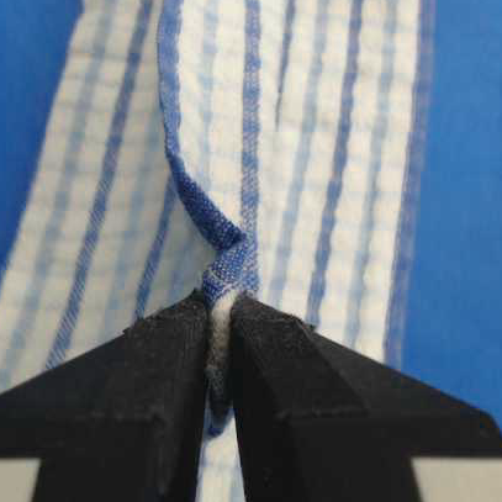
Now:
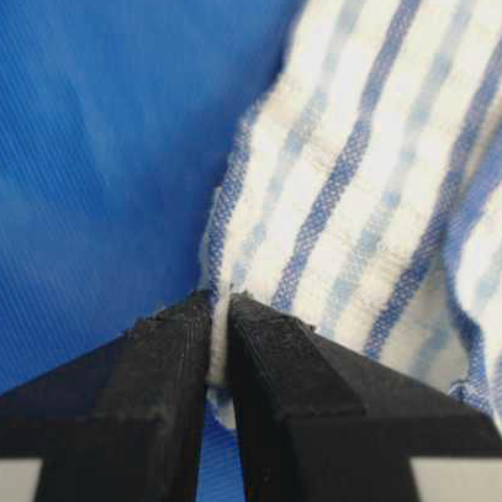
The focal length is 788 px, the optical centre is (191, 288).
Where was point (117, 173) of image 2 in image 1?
out of view
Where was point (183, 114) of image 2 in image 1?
out of view
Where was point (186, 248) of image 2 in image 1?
out of view
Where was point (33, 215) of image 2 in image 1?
out of view
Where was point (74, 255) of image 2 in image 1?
out of view
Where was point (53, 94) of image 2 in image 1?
out of view
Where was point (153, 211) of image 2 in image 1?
out of view
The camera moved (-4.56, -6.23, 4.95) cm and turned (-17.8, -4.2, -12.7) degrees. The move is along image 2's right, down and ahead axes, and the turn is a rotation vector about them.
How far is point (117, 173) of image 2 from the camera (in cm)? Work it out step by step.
Same point in image 1: out of view, so can't triangulate
Depth ≈ 19.9 cm
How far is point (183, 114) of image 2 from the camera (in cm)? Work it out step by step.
Same point in image 1: out of view, so can't triangulate
Depth ≈ 20.2 cm
